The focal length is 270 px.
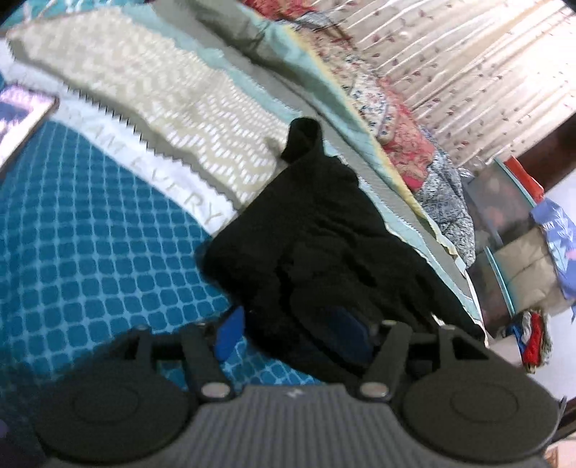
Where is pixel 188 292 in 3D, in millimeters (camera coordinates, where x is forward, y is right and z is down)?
(153, -64, 28)

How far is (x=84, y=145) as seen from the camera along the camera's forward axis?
13.9cm

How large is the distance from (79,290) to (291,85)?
61.8cm

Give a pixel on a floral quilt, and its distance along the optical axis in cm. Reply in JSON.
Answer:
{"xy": [396, 119], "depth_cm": 67.4}

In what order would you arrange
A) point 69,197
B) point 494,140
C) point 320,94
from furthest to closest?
point 494,140 → point 320,94 → point 69,197

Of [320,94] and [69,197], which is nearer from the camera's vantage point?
[69,197]

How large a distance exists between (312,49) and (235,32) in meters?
0.202

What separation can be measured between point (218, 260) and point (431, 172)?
0.862 m

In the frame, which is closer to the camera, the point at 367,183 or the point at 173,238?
the point at 173,238

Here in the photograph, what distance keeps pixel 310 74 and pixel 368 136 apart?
21.2cm

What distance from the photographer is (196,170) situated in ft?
0.689

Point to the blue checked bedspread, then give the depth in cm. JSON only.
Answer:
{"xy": [90, 245], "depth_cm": 11.4}

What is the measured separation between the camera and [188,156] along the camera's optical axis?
8.34 inches

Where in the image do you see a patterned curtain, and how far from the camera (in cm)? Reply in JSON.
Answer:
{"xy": [468, 64], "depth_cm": 94.0}

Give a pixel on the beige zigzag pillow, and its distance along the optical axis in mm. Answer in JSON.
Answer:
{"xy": [172, 107], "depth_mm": 237}

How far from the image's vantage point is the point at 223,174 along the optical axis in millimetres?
237

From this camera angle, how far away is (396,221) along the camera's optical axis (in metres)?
0.583

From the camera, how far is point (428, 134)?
97.5 cm

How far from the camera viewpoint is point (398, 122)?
2.221 ft

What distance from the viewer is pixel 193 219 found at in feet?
0.606

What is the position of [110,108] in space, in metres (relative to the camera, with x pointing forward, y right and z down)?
(0.170, -0.161, -0.121)

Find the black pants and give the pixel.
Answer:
[324, 230]

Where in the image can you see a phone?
(21, 122)
